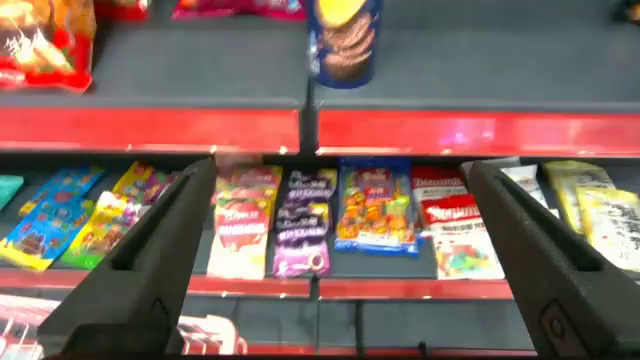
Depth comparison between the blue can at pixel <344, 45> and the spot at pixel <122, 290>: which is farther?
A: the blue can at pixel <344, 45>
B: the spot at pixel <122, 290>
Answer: A
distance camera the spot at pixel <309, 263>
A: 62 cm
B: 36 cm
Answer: A
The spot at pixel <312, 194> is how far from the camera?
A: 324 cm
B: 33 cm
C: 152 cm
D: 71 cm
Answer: D
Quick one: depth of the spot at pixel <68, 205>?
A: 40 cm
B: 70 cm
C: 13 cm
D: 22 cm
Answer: B
